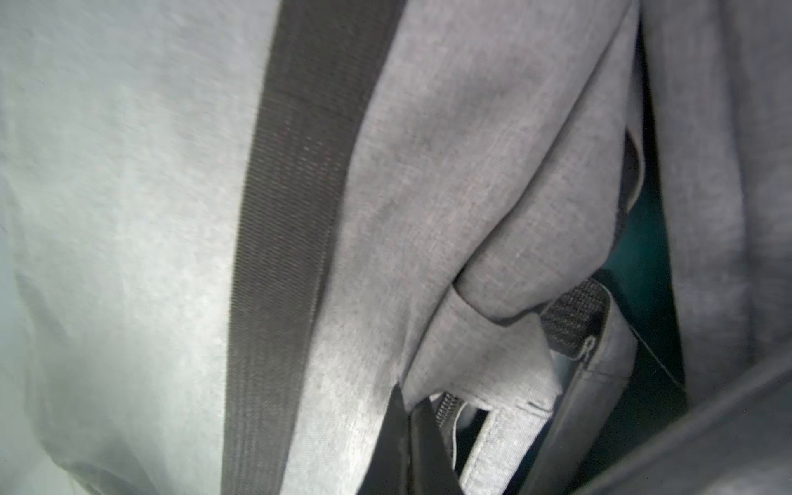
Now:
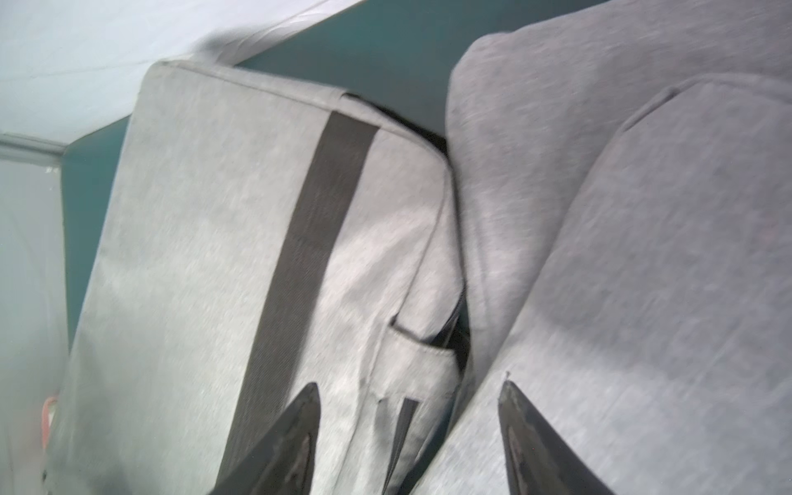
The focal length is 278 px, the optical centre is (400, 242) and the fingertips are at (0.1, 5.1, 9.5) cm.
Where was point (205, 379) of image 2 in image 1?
[183, 346]
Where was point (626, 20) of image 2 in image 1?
out of view
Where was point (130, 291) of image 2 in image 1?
[56, 218]
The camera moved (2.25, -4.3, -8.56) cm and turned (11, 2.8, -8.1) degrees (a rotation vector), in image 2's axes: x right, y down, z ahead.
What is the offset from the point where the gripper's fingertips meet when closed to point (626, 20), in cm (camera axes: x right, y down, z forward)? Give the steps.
Match in image 1: out of view, so can't triangulate
Depth by eye ≈ 13.1 cm
Right of the camera ≈ 10.7 cm
Down from the camera ≈ -9.8 cm
Offset = (right, down, depth) − fingertips = (10.7, -9.8, 13.1) − (0.1, 5.1, 9.5) = (10.6, -14.9, 3.6) cm
Between the fingers? no
